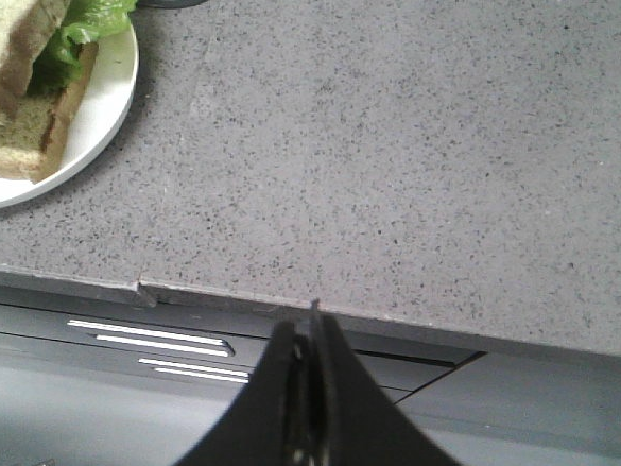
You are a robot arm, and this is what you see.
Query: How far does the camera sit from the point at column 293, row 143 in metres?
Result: 0.319 m
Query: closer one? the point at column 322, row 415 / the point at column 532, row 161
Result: The point at column 322, row 415
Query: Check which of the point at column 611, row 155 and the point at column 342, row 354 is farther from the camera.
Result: The point at column 611, row 155
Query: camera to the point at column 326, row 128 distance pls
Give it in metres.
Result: 0.323 m
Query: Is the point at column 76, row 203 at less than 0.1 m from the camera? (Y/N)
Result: N
